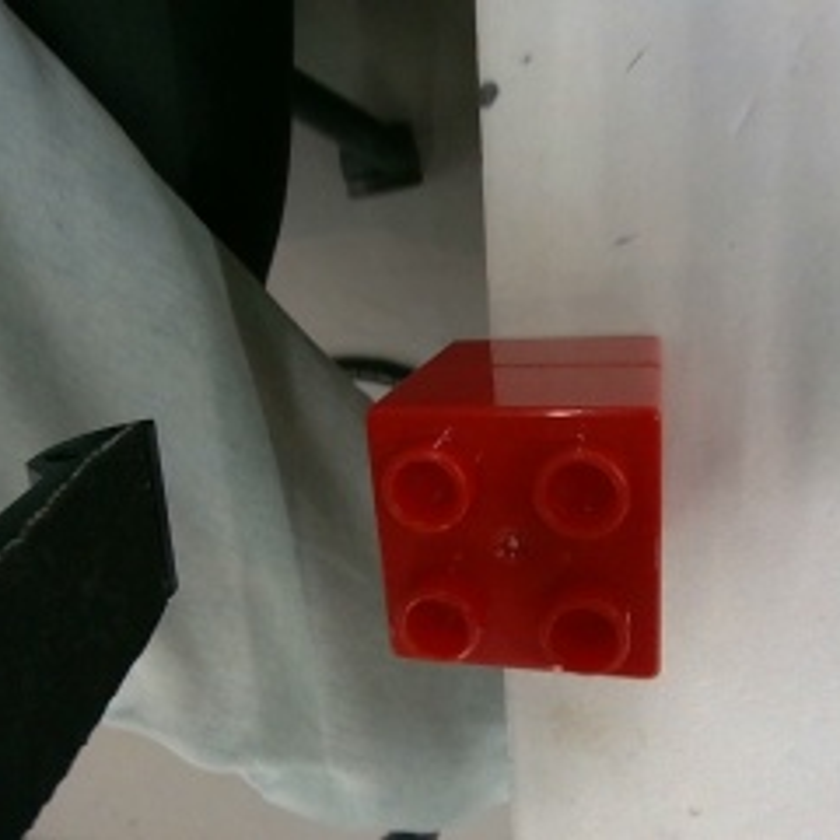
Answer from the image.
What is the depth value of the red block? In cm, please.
Relative to the camera, the red block sits at a depth of 7.8 cm.
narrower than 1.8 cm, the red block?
no
